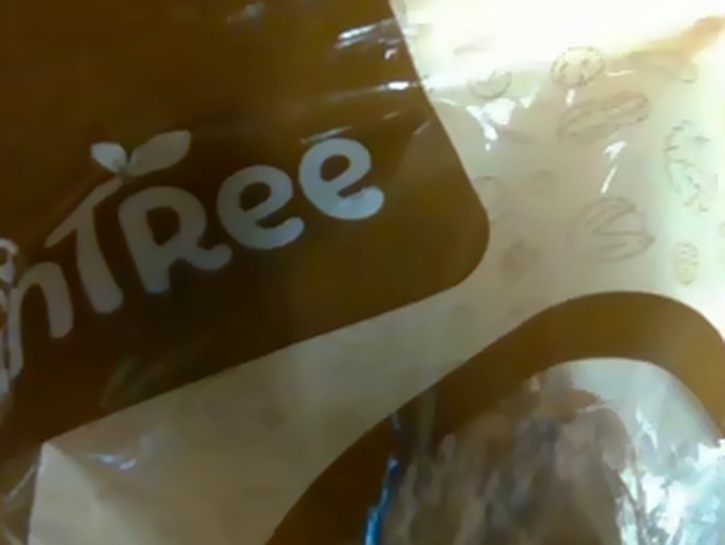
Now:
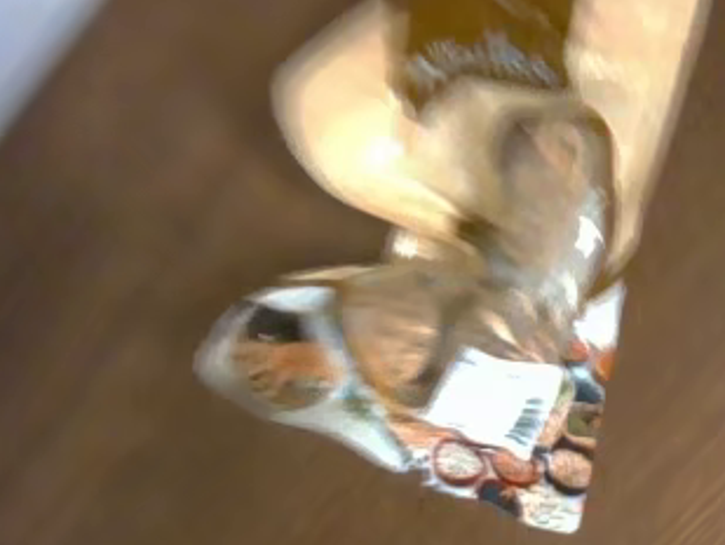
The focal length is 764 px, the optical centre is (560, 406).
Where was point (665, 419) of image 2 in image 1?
out of view
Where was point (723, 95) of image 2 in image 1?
out of view
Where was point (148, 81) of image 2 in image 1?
out of view
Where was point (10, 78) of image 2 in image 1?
out of view
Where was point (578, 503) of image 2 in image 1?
out of view
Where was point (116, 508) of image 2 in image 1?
out of view
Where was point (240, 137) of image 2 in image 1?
out of view
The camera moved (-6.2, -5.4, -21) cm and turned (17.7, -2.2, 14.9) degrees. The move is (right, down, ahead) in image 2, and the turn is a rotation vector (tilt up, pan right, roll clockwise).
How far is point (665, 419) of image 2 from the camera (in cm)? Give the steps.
Match in image 1: out of view, so can't triangulate
Depth ~ 30.4 cm
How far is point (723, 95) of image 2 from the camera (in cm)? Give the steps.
Match in image 1: out of view, so can't triangulate
Depth ~ 29.5 cm
